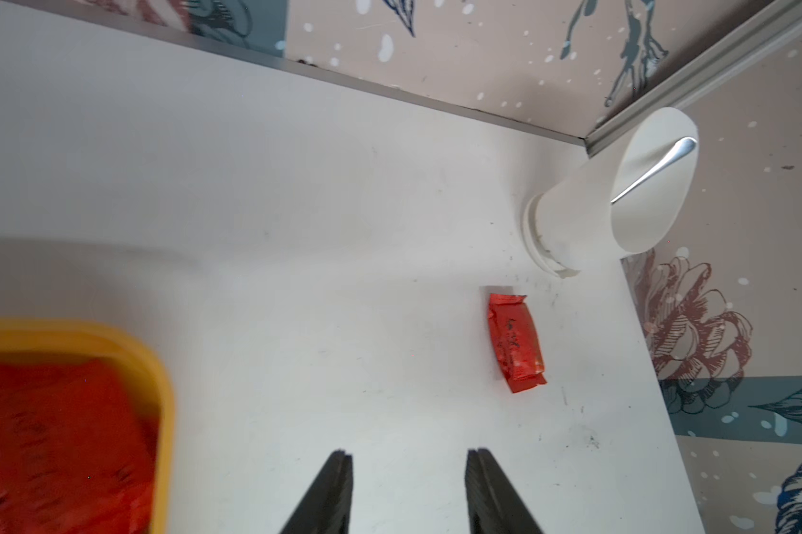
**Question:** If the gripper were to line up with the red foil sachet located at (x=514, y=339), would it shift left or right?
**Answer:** right

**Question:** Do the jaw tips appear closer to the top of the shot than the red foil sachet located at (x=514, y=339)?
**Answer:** no

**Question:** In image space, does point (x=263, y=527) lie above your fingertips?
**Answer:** no

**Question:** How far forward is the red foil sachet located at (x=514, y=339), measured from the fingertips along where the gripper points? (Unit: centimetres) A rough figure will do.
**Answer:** 23 cm

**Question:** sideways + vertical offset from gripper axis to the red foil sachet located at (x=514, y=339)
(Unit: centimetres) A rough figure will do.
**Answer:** 11 cm right, 13 cm down

